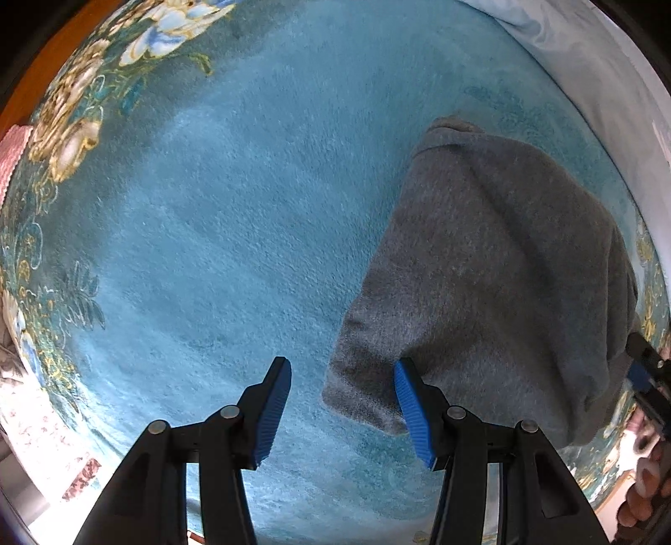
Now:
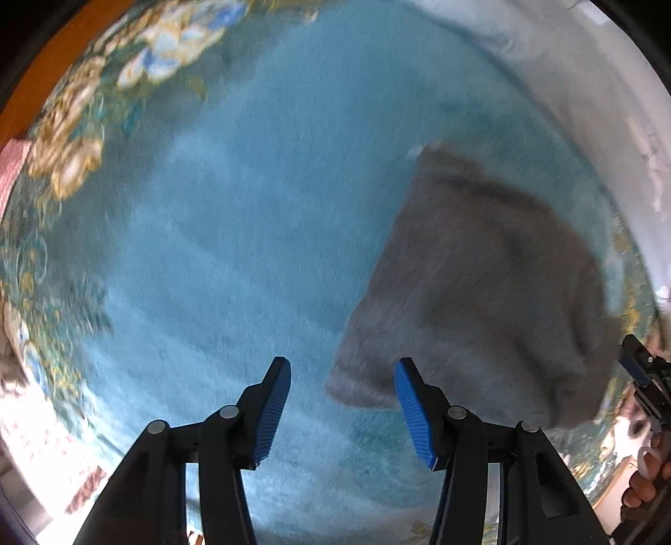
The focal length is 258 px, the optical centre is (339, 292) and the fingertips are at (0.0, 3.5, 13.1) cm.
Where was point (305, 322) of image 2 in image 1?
[311, 323]
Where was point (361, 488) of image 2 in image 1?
[364, 499]
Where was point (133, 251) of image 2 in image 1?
[126, 238]
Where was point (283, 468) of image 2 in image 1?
[282, 477]
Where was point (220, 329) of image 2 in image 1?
[217, 326]
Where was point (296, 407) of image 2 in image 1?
[299, 415]
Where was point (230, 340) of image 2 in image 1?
[227, 339]
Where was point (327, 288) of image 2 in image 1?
[336, 284]
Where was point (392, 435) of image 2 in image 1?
[402, 447]
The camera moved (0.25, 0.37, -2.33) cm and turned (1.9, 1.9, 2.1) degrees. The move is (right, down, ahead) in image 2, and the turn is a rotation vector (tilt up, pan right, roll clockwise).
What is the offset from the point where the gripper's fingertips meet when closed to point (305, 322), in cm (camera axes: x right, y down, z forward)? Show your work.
Same point in image 1: (311, 323)
Lens distortion: small
With the camera's turn undone = (311, 323) rotated by (-1.9, -1.9, -2.1) degrees = (303, 333)
Shift in y = 333 − 322 = 11 px
Pixels from centre = 333 − 292 = 41 px
Depth = (focal length × move down − pixels from centre × move ahead) ÷ shift = (258 × 0.37 − 41 × (-2.33)) ÷ 11 = (95.46 − (-95.53)) ÷ 11 = 190.99 ÷ 11 = 17.4 cm
Right of the camera = (x − centre x) × depth ÷ focal length = (305 − 339) × 17.4 ÷ 258 = -2.3 cm
Down from the camera = (y − centre y) × depth ÷ focal length = (322 − 292) × 17.4 ÷ 258 = 2.0 cm
From the fingertips = (right, down, depth) − fingertips = (-2.3, 2.0, 17.4) − (0.0, 3.5, 13.1) = (-2.3, -1.5, 4.3) cm
Between the fingers? no
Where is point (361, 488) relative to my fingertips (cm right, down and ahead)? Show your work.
Same point in image 1: (364, 499)
Lens distortion: too large to triangulate
Depth by eye ≈ 19.2 cm
Right of the camera ≈ 2.1 cm
Down from the camera ≈ 18.7 cm
From the fingertips = (right, down, depth) − fingertips = (2.1, 18.7, 19.2) − (0.0, 3.5, 13.1) = (2.1, 15.2, 6.1) cm
Between the fingers? no
